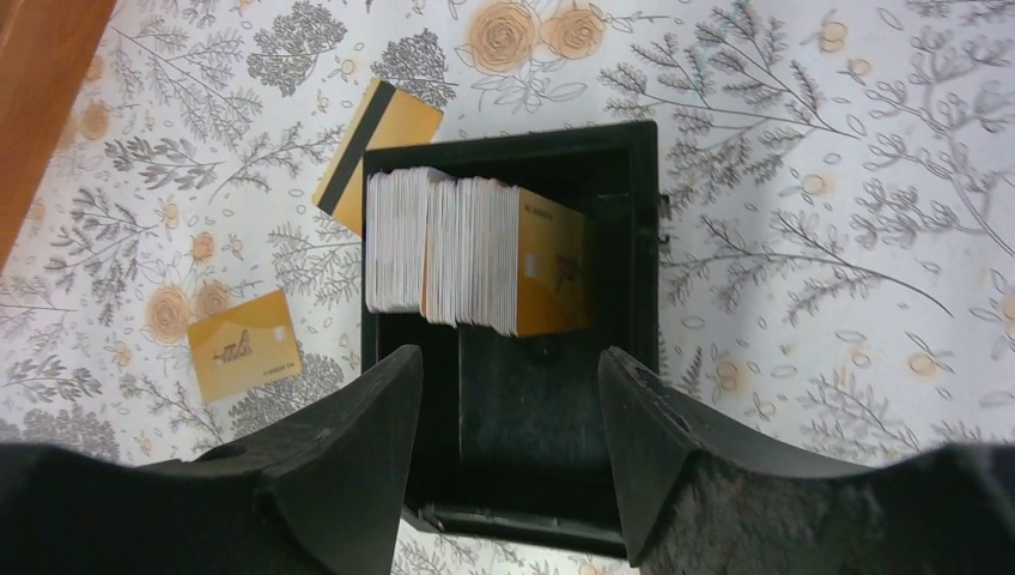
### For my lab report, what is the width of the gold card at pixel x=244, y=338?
5.4 centimeters.

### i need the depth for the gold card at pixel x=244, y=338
33.3 centimeters.

